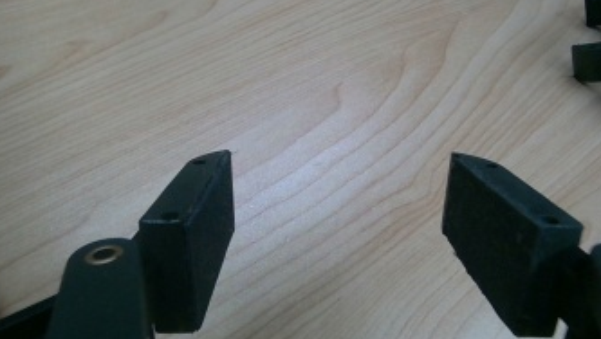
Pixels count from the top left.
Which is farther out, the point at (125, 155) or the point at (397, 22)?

the point at (397, 22)

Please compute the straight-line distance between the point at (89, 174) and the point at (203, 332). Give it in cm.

around 8.2 centimeters

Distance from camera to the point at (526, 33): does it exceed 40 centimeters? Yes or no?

no

